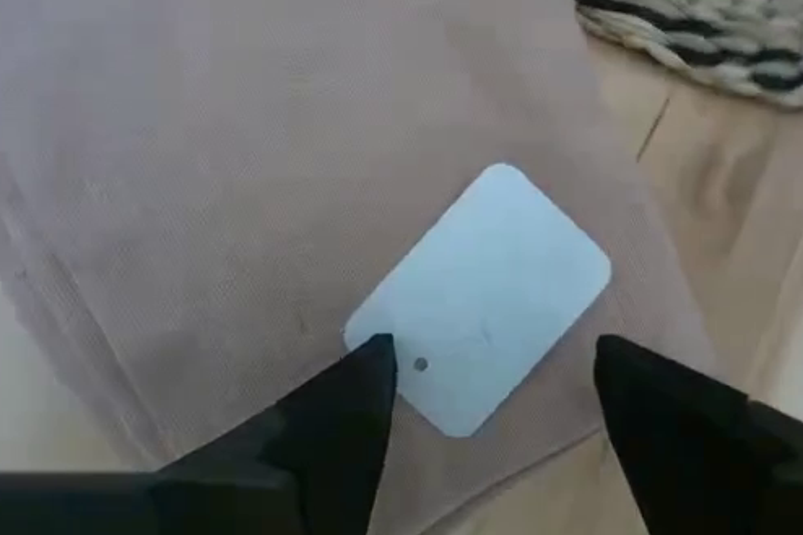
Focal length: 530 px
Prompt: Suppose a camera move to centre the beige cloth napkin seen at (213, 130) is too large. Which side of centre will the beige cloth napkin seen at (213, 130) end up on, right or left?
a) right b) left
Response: a)

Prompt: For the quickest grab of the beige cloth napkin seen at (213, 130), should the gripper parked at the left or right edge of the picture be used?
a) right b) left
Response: b)

